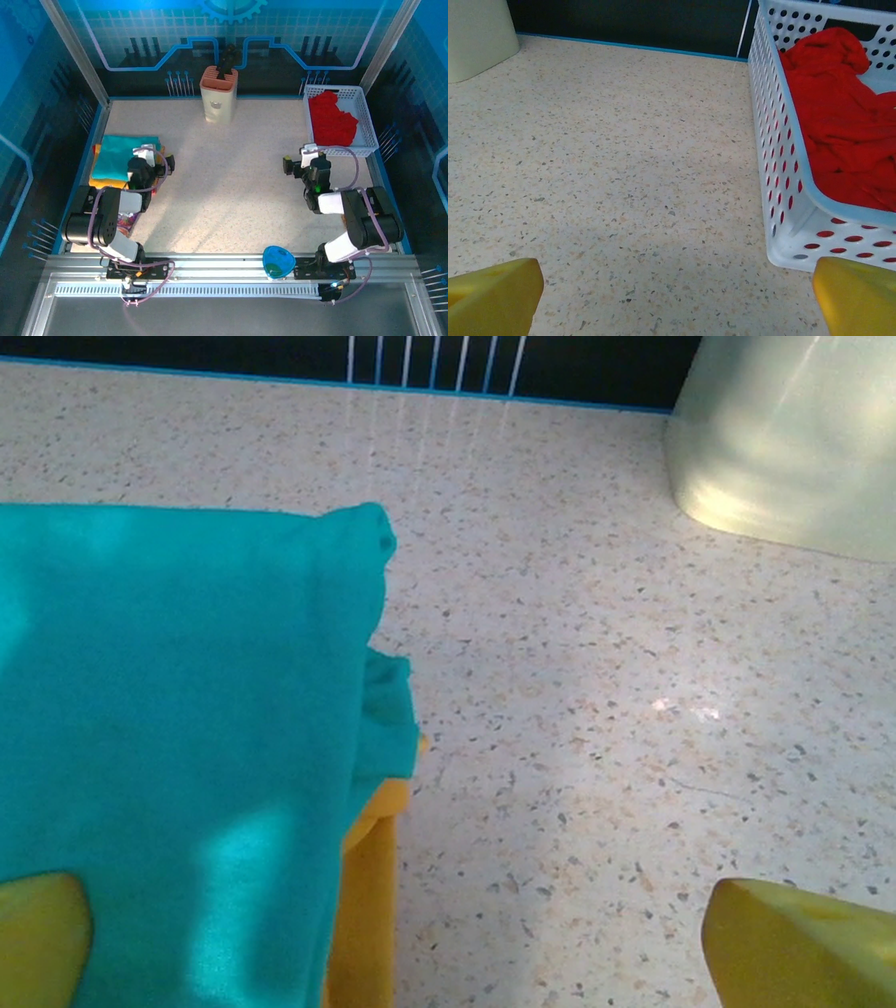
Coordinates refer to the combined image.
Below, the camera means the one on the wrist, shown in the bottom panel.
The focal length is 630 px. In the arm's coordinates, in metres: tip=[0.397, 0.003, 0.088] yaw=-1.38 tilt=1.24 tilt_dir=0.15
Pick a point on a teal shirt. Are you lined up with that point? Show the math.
Teal shirt: at (114, 751)
Going straight down, the gripper lands at: (371, 997)
Offset right in the image ≈ -0.043 m
Offset up in the image ≈ 0.018 m
Image right, in the arm's axes = (cos(yaw), sin(yaw)) = (cos(-1.38), sin(-1.38)) = (0.190, -0.982)
Image up, in the arm's axes = (-sin(yaw), cos(yaw)) = (0.982, 0.190)
Move = offset right × image right + offset up × image up = -0.043 × (0.190, -0.982) + 0.018 × (0.982, 0.190) = (0.010, 0.046) m
New position = tip + move = (0.397, 0.003) + (0.010, 0.046) = (0.407, 0.049) m
Length of the move = √(0.010² + 0.046²) = 0.047 m
Lined up (within 0.02 m)? 0.047 ≥ 0.02, so no
